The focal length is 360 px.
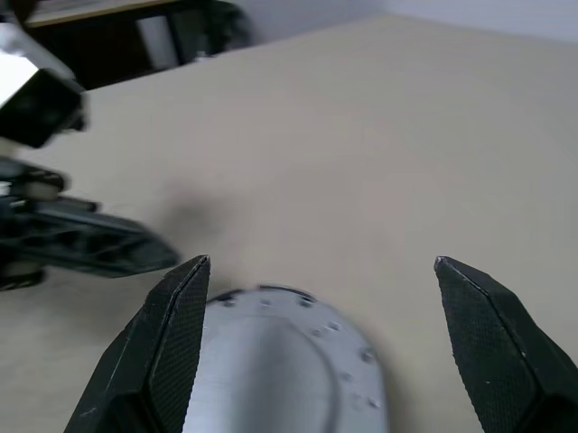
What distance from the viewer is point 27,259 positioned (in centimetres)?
14.7

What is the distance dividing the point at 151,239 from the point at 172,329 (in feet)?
0.270

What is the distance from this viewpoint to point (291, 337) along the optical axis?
0.142 meters

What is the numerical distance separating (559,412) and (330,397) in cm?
7.6

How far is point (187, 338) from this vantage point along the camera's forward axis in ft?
0.263

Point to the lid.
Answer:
(272, 362)

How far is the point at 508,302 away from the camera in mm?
75

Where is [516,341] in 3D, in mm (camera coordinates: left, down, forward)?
(-45, 24, 68)

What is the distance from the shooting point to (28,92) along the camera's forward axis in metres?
0.152

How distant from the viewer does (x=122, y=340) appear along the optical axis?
6.8 centimetres

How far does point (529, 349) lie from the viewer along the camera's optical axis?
6.6cm

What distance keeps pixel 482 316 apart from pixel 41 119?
0.191 meters

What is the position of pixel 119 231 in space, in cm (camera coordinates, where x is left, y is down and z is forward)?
(6.6, 0.6, 14.3)

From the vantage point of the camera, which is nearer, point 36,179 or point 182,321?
point 182,321

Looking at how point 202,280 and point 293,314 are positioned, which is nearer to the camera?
point 202,280

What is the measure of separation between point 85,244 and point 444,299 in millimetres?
133

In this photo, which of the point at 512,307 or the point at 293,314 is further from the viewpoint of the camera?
the point at 293,314

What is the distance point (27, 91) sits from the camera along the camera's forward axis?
0.498ft
